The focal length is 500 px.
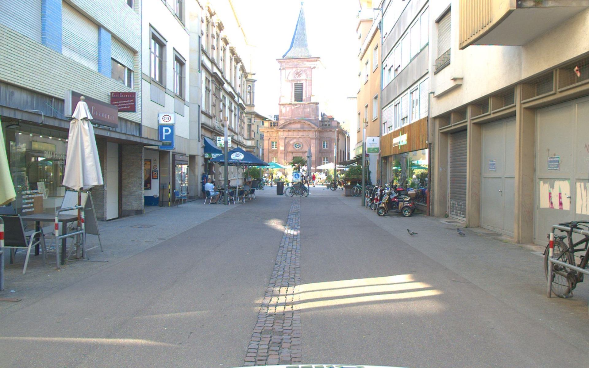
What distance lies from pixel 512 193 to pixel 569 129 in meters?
3.11

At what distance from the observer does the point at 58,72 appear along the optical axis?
12383 millimetres

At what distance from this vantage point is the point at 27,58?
11007 millimetres

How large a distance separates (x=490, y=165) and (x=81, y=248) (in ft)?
37.2

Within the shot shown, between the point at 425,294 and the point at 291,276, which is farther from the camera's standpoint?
the point at 291,276

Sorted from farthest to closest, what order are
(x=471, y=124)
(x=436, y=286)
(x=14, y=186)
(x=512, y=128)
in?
(x=471, y=124) > (x=512, y=128) > (x=436, y=286) > (x=14, y=186)

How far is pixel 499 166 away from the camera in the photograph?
46.6ft

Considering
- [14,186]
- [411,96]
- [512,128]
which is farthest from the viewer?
[411,96]

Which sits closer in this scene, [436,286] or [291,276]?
[436,286]

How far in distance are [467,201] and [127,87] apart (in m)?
12.3

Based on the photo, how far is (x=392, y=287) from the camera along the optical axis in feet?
23.3

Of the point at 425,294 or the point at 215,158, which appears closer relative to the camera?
the point at 425,294

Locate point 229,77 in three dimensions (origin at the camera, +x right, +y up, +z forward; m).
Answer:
(-6.07, 8.65, 43.33)

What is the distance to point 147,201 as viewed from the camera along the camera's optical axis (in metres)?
23.7

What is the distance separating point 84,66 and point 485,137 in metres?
12.1

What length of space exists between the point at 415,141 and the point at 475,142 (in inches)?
257

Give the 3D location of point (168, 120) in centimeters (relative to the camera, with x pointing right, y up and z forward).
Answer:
(-571, 250, 2168)

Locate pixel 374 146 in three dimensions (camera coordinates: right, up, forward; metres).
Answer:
(4.73, 2.06, 31.27)

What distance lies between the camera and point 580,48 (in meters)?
9.15

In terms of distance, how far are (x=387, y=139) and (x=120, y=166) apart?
51.9ft

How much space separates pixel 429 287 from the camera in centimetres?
712

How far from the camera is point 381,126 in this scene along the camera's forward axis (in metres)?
31.3

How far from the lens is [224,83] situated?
3836 cm
